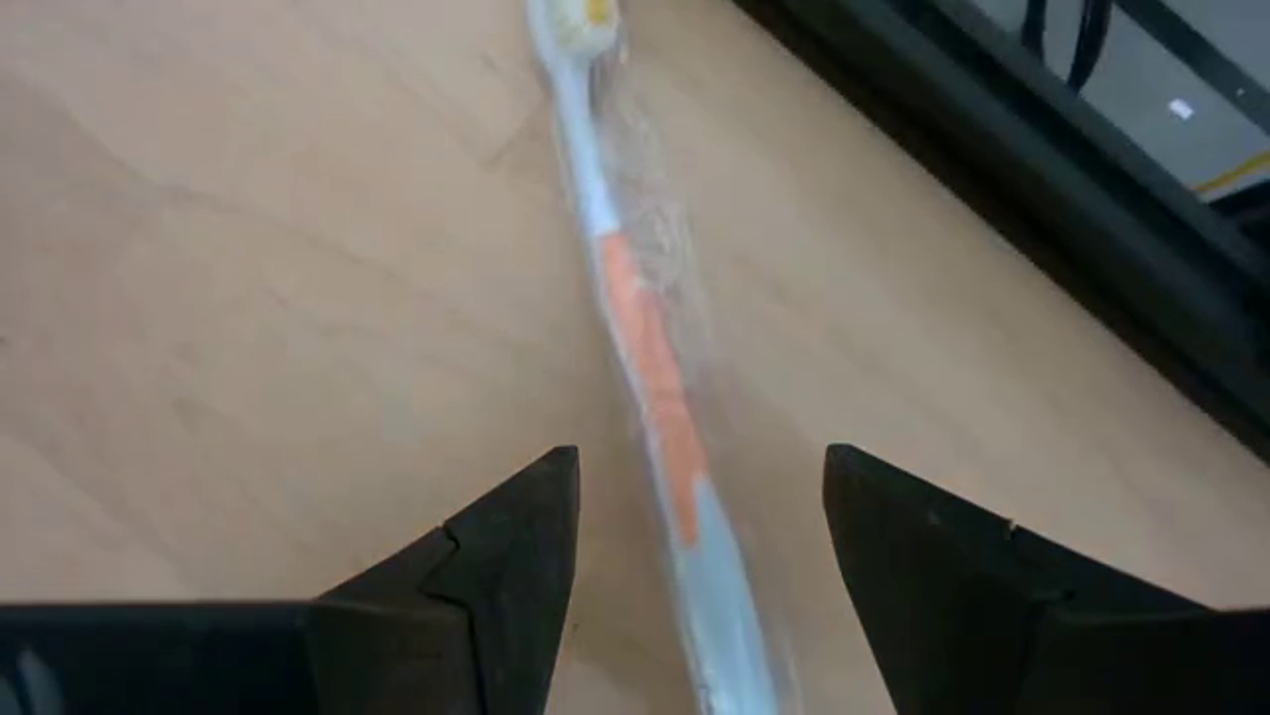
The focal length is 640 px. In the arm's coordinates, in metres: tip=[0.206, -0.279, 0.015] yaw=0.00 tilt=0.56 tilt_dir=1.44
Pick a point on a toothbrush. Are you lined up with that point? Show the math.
Toothbrush: at (729, 688)
Where the gripper would land: (689, 470)
Offset right in the image: about 0.007 m
Offset up in the image: about -0.040 m
Image right, in the arm's axes = (cos(yaw), sin(yaw)) = (cos(0.00), sin(0.00)) = (1.000, 0.000)
Image up, in the arm's axes = (-sin(yaw), cos(yaw)) = (0.000, 1.000)
Move = offset right * image right + offset up * image up = 0.007 * (1.000, 0.000) + (-0.040) * (0.000, 1.000) = (0.007, -0.040) m
Goal = tip + move = (0.206, -0.279) + (0.007, -0.040) = (0.213, -0.319) m
Distance to move = sqrt(0.007^2 + (-0.040)^2) = 0.041 m
Lined up (within 0.02 m)? 0.041 >= 0.02, so no
